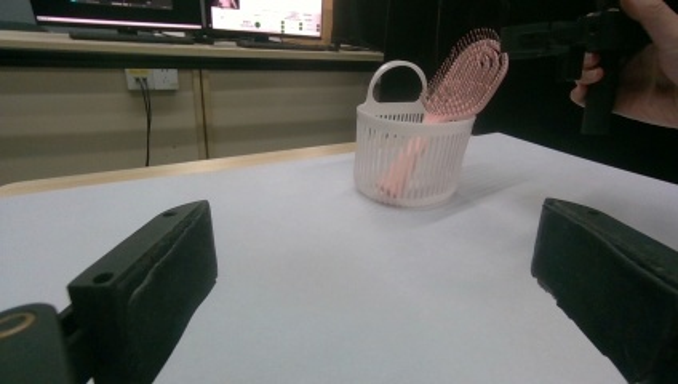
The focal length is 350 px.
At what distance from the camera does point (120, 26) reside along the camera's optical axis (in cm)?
145.0

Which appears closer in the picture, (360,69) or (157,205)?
(157,205)

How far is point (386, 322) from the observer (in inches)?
8.79

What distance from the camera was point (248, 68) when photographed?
134.5 cm

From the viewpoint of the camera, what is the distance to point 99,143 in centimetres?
125.8

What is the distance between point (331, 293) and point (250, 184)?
0.638 feet

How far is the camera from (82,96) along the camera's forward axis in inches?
46.20

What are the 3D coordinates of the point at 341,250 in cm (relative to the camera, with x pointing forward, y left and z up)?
(29.3, -0.1, -4.9)

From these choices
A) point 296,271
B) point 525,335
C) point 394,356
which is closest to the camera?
point 394,356

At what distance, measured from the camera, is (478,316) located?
0.770 ft

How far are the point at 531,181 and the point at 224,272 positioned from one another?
41.5cm

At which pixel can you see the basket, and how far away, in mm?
[411, 152], 339 mm

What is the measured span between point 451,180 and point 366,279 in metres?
0.17

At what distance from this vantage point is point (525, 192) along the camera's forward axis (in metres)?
0.44

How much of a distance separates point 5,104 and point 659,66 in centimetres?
154.8

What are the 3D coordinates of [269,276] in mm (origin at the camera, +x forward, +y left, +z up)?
(257, 52, -62)

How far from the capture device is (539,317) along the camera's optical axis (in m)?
0.24

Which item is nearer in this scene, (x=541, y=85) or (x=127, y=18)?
(x=541, y=85)
